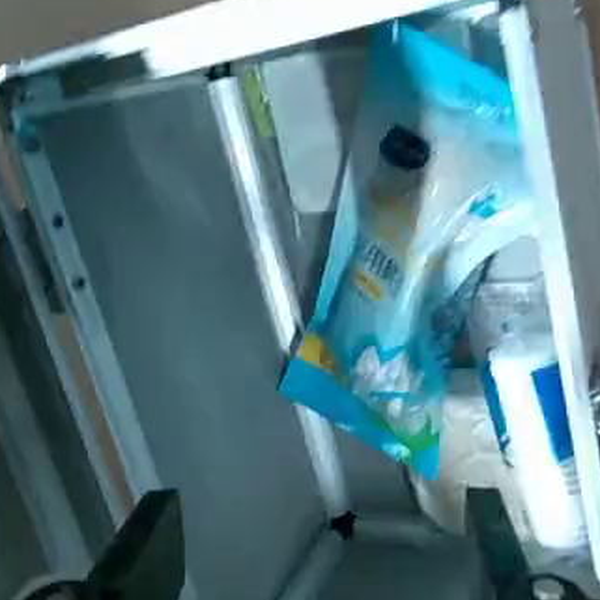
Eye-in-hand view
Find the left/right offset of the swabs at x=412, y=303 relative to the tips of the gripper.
right by 2.6 cm

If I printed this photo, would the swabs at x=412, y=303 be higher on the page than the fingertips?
yes

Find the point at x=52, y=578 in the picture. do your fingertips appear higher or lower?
higher

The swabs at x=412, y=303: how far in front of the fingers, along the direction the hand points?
13.9 cm

